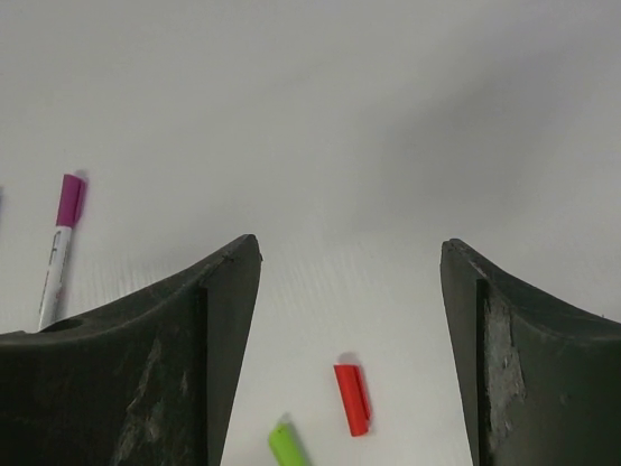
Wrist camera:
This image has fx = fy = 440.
1. When passing the magenta pen cap seen at (73, 185) over to the red pen cap seen at (350, 376), does the object travel leftward in the photo?
A. yes
B. no
B
2. To guard the magenta pen cap seen at (73, 185) against a sideways collision with the red pen cap seen at (350, 376), on which side of the magenta pen cap seen at (73, 185) should a bumper go, right or left?
A. right
B. left
A
3. Measuring in pixels up from the bottom edge of the photo, is the magenta pen cap seen at (73, 185) at a greater height than the red pen cap seen at (350, 376)?
A. yes
B. no
A
4. After applying np.flipud to the image, which would appear lower, the red pen cap seen at (350, 376) or the magenta pen cap seen at (73, 185)?
A. the magenta pen cap
B. the red pen cap
A
